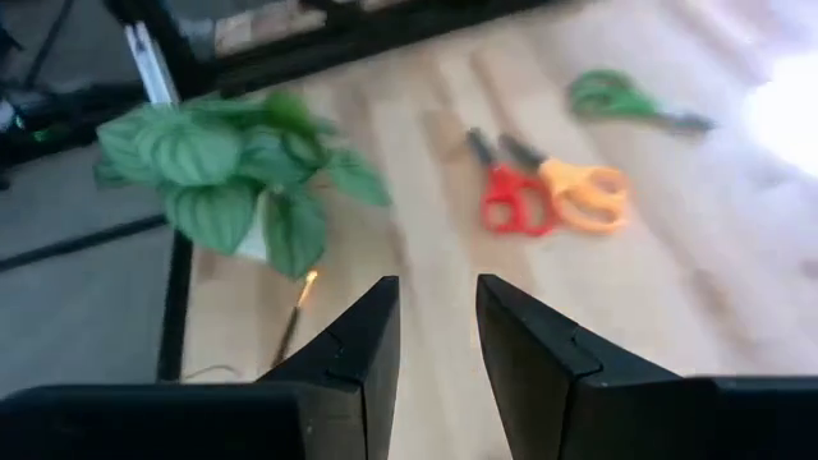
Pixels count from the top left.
Prompt: how wide would u say the red handle at <509, 183> is
Give it in inches.
Response: Approximately 2.3 inches.

Prompt: Report the depth value at the red handle at <509, 183>. Give it in inches.
Response: About 13.6 inches.

